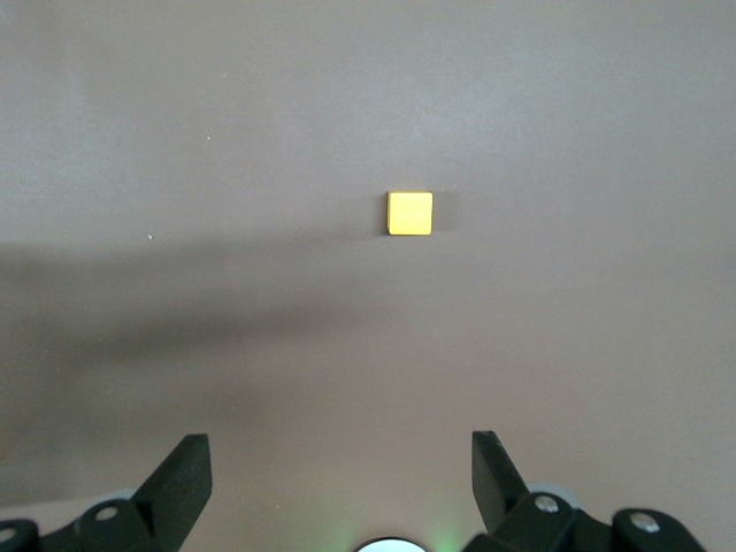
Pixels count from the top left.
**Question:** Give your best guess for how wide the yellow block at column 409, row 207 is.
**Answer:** 0.052m

